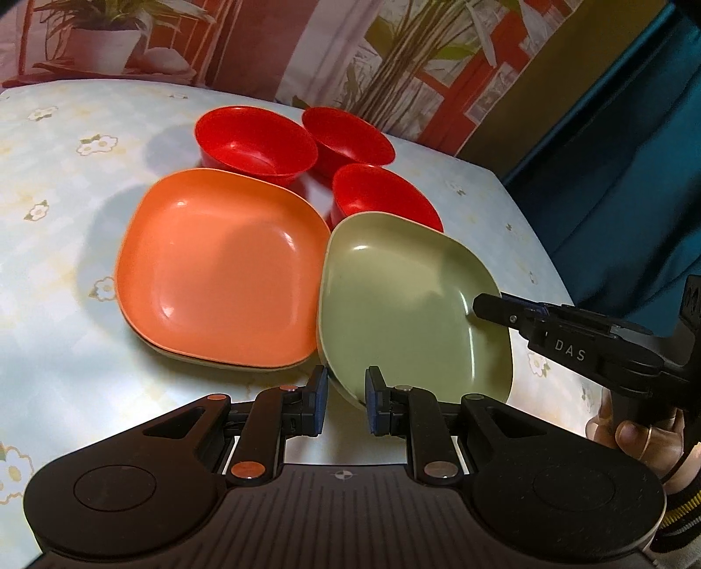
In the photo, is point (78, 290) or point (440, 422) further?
point (78, 290)

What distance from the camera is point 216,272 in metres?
0.201

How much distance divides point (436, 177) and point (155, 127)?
0.384m

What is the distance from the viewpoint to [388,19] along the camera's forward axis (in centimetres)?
34.6

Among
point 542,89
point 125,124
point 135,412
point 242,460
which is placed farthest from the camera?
point 542,89

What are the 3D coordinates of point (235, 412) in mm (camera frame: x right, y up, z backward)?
(-34, -35, -87)

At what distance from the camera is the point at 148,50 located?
29.1 cm

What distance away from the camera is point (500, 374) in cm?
18.8

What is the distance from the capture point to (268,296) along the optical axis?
8.31 inches

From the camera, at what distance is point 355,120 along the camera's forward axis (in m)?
0.331

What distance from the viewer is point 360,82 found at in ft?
1.449

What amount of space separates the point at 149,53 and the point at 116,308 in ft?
1.337

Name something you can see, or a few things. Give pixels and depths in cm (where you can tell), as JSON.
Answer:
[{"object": "pale plate", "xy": [192, 357]}, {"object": "glossy orange plate", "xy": [218, 272], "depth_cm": 20.2}]

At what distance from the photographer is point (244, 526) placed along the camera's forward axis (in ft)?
0.138

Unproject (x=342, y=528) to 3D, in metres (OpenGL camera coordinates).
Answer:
(-0.002, -0.039, -0.044)

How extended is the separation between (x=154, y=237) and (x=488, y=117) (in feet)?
2.002

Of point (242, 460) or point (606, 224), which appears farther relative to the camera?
point (606, 224)

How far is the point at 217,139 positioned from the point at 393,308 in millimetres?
208
